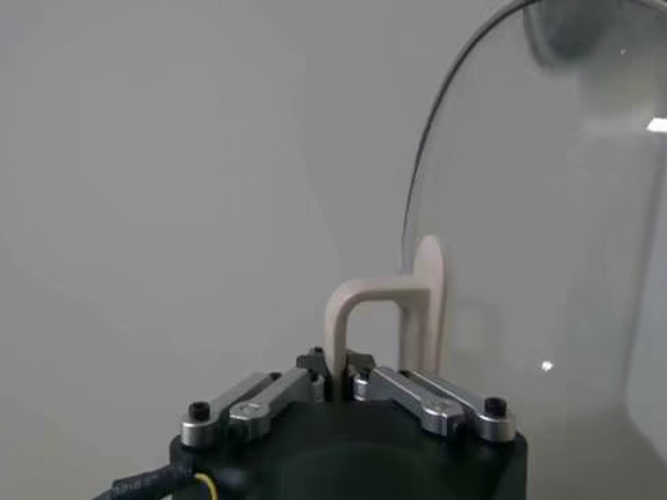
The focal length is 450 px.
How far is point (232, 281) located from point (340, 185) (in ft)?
0.704

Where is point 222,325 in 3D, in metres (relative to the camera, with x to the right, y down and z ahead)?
(-0.172, 0.116, 0.680)

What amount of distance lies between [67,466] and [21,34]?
70.6 cm

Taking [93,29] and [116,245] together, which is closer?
[93,29]

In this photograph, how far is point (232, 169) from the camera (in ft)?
2.013

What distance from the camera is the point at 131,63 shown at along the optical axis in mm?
595

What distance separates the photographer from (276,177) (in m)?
0.609

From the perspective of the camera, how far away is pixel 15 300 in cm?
69.2

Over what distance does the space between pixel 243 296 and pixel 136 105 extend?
0.310 m

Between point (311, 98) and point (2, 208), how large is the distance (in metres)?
0.507

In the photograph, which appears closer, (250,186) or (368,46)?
(368,46)

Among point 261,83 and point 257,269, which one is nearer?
point 261,83

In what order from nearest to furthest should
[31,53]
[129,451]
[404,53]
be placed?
[404,53], [31,53], [129,451]

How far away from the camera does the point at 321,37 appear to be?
21.85 inches

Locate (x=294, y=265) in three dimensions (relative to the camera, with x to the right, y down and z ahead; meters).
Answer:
(-0.057, 0.023, 0.641)

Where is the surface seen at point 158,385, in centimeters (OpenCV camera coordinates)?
(-28.8, 22.2, 71.4)

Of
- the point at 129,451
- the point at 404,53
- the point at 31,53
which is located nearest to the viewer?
the point at 404,53

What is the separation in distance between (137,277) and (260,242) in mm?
207

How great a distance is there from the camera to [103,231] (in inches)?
25.81

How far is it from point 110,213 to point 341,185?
348 mm

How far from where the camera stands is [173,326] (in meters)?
0.688

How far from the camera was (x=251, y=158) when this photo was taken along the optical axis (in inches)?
23.88

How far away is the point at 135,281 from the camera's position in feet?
2.211
